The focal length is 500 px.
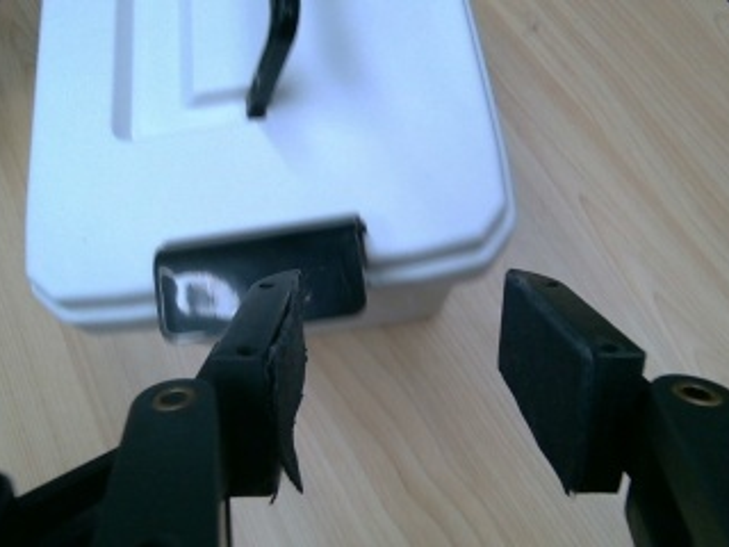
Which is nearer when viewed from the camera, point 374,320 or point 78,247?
point 78,247

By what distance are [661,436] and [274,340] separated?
55mm

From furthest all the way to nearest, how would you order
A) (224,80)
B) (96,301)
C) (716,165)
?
(716,165) → (224,80) → (96,301)

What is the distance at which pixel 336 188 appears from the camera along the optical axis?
202 millimetres

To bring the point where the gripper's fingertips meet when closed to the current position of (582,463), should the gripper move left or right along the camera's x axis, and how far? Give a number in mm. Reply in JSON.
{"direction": "right", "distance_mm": 25}

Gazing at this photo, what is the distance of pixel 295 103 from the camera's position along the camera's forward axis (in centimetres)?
21.5

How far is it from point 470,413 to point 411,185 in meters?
0.15

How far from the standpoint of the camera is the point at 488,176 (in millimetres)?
198

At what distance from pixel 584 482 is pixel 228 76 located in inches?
8.67

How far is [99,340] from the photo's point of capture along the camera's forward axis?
1.021 ft

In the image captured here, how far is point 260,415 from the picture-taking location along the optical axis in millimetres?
73

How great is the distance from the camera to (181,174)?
20.9 cm

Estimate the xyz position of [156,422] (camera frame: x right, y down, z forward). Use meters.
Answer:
(-0.027, 0.019, 0.063)

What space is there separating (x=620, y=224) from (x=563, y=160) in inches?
2.17

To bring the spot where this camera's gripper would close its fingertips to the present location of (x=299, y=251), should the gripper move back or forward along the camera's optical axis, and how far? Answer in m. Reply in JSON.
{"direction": "forward", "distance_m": 0.067}

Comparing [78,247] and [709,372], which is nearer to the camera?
[78,247]

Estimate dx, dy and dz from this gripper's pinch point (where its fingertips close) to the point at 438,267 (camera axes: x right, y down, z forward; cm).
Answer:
(2.1, -0.9, 8.5)

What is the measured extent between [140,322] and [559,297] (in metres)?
0.18

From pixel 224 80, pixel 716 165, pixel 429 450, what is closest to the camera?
pixel 224 80

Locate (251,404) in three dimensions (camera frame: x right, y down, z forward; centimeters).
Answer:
(-1.7, 1.9, 7.3)

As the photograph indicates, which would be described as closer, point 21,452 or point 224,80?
point 224,80

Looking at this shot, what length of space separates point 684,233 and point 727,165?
59 millimetres

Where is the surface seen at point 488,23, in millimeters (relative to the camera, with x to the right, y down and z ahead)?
(92, -185, 366)

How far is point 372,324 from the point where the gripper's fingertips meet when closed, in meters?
0.19

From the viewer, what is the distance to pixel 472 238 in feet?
0.63

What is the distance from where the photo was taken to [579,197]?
1.050 feet

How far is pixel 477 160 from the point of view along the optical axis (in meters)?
0.20
